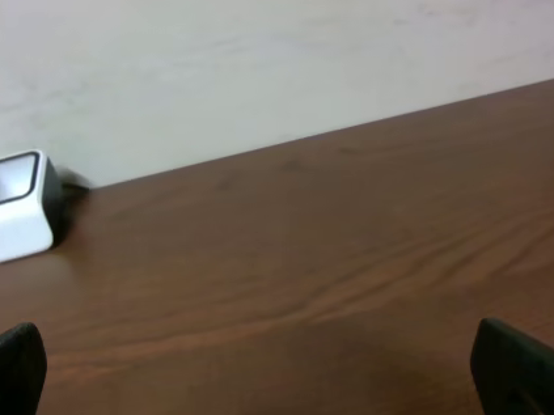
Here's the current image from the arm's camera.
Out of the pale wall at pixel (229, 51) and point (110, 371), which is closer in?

point (110, 371)

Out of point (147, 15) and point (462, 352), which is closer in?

point (462, 352)

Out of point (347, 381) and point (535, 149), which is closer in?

point (347, 381)

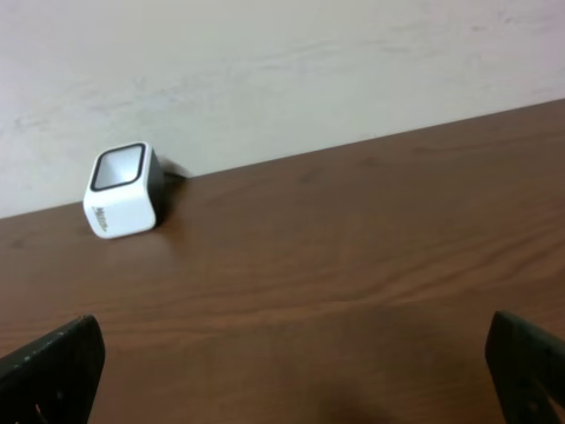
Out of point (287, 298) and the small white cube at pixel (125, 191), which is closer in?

point (287, 298)

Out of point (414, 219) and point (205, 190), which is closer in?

point (414, 219)

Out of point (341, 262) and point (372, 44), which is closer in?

point (341, 262)

